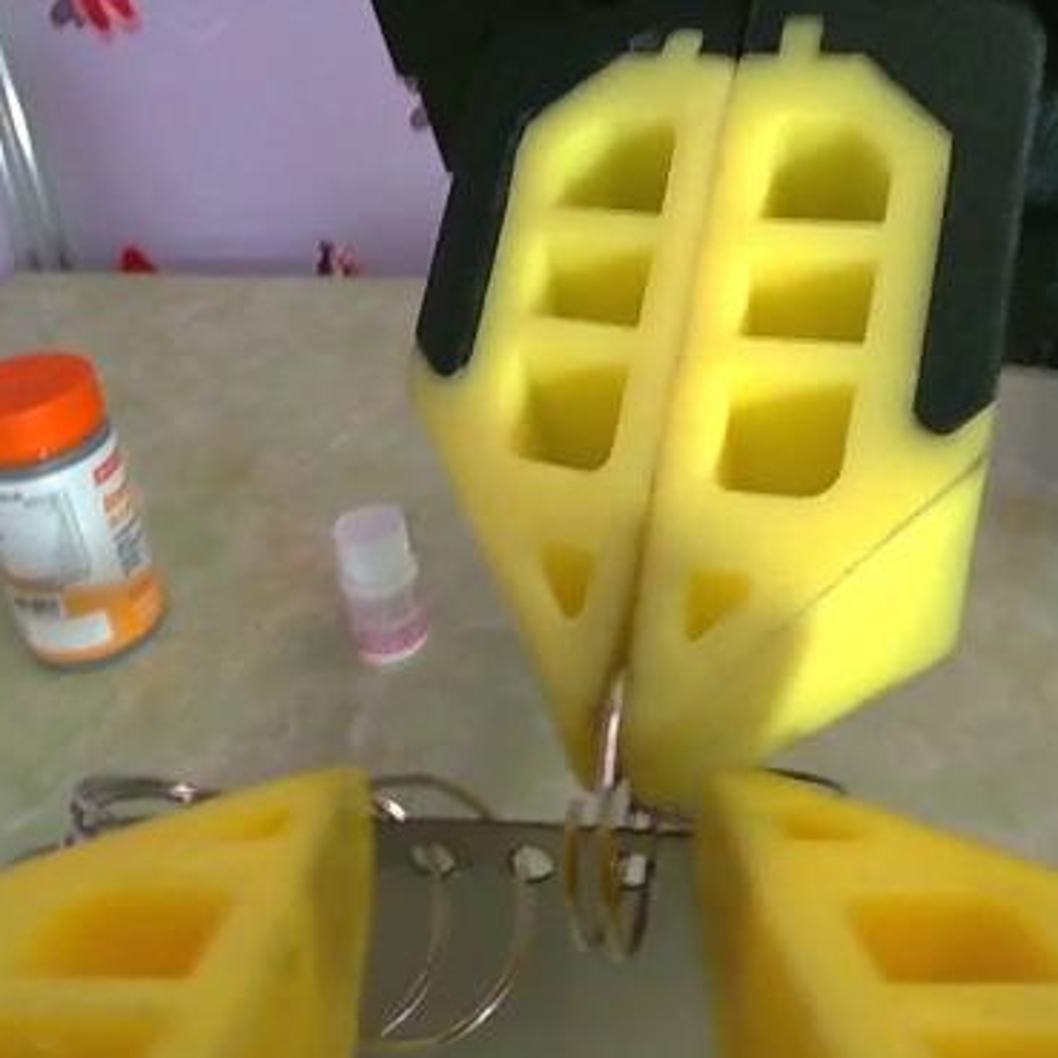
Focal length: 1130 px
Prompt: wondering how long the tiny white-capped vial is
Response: around 6 cm

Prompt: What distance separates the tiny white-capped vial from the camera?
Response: around 39 cm

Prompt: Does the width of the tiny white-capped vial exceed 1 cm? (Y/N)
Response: Y

